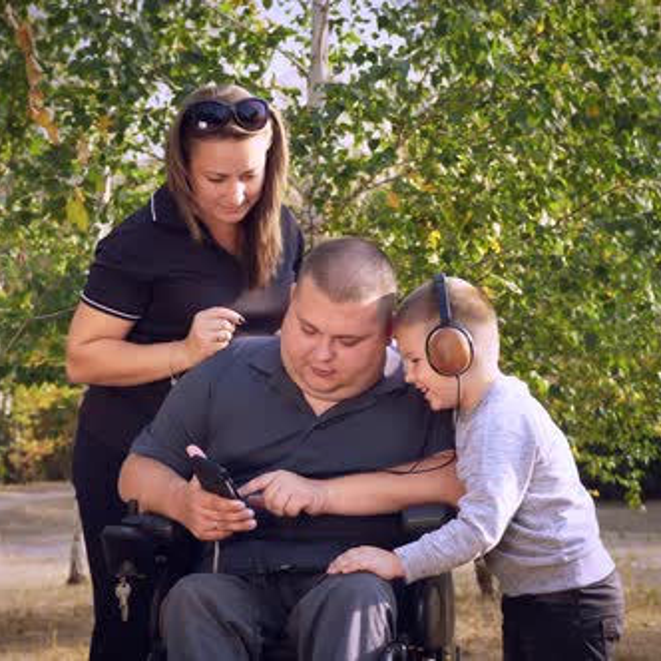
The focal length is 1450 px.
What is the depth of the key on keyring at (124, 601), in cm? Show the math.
Endpoints: (123, 576), (123, 621)
Real size ≈ 10.1 cm
Size in pixels = 621 - 576 = 45 px
Distance = focal length · real size / size in pixels = 1450 · 10.1 / 45 = 325.4 cm
